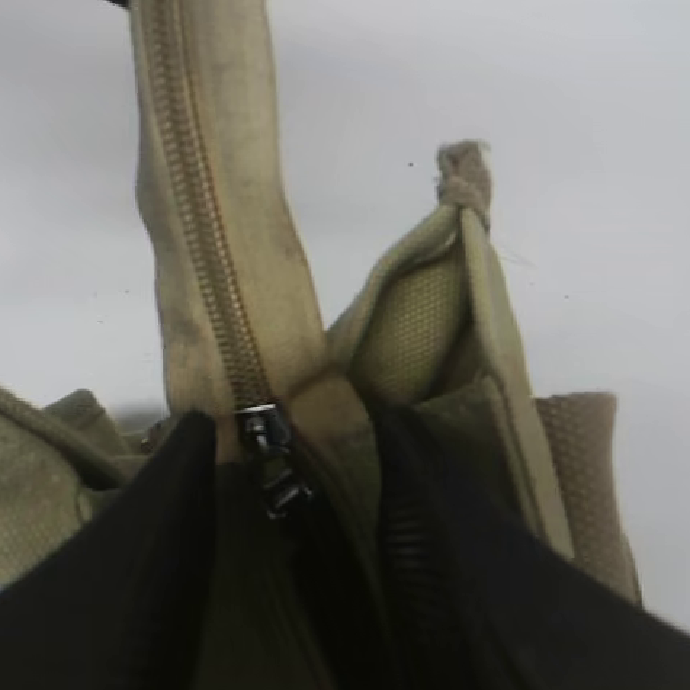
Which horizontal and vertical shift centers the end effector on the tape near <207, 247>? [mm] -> 14 millimeters to the left, 38 millimeters up
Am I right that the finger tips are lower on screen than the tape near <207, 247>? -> yes
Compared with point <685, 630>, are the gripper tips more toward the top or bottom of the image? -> top
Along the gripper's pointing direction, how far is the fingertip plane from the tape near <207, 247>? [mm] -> about 8 millimeters
